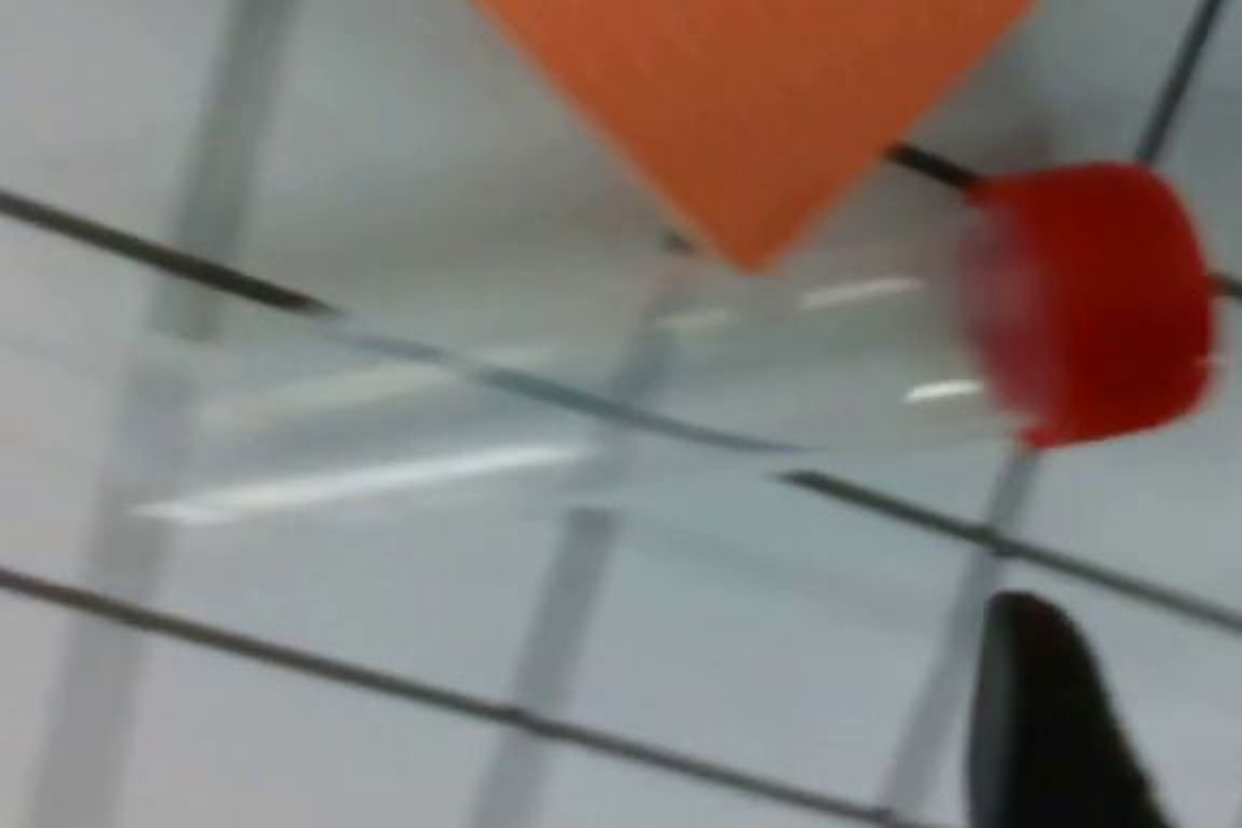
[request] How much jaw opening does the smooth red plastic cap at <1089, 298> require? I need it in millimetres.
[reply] 29 millimetres
